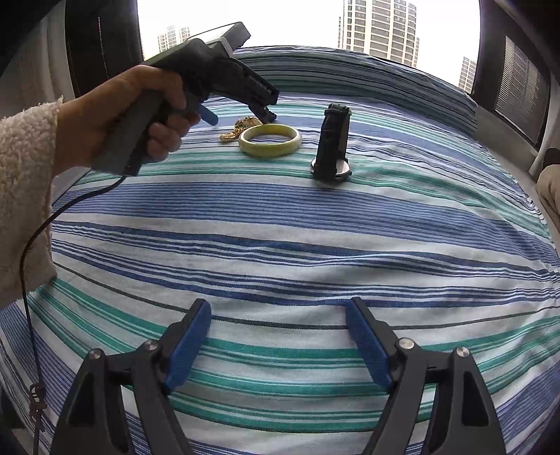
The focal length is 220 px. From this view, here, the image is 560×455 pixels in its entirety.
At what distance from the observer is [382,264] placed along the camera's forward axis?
5.44 inches

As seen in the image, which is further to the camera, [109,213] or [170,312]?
[109,213]

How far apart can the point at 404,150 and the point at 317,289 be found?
0.841 feet

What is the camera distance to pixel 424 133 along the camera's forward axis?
31.8 centimetres

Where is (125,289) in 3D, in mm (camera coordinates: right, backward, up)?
(-113, -127, -37)

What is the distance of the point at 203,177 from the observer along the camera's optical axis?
205 mm

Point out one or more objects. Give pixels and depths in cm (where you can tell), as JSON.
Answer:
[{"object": "upright black watch", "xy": [333, 140], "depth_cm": 17.1}, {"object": "jade bangle", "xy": [270, 141]}]

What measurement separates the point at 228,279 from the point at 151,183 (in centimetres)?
16.0

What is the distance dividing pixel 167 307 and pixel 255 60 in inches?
23.16

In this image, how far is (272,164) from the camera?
0.217 meters

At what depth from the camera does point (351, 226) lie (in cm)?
16.1

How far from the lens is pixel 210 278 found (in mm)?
134

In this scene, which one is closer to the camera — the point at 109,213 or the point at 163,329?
the point at 163,329

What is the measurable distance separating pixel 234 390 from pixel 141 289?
0.308ft

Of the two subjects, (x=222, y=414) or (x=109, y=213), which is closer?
(x=222, y=414)

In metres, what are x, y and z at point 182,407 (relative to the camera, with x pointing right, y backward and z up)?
(-0.052, -0.081, -0.091)

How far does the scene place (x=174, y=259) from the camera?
0.144m

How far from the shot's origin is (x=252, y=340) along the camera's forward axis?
0.110m
